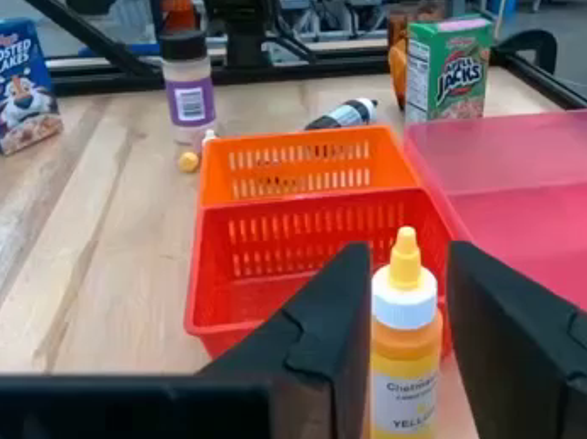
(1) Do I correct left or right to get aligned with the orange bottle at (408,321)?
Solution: right
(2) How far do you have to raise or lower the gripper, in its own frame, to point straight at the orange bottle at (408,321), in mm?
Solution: down: 79mm
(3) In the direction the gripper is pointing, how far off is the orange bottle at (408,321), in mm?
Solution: 90mm
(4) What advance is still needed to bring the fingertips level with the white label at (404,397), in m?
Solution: 0.093m
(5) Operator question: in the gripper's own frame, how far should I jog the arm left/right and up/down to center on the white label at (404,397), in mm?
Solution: right: 11mm, down: 121mm
